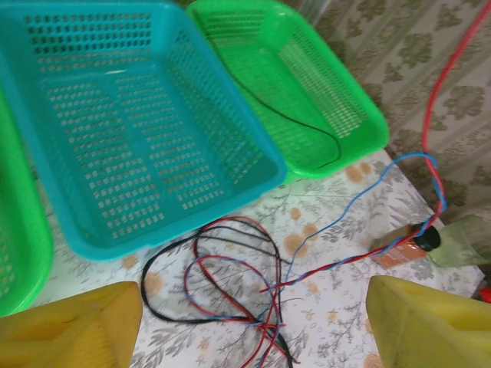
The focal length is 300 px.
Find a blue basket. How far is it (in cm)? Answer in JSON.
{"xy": [149, 147], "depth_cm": 44.9}
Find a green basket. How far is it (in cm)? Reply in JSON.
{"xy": [290, 77], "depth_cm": 64.7}
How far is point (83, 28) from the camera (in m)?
0.421
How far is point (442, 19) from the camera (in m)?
0.549
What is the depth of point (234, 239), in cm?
43.4
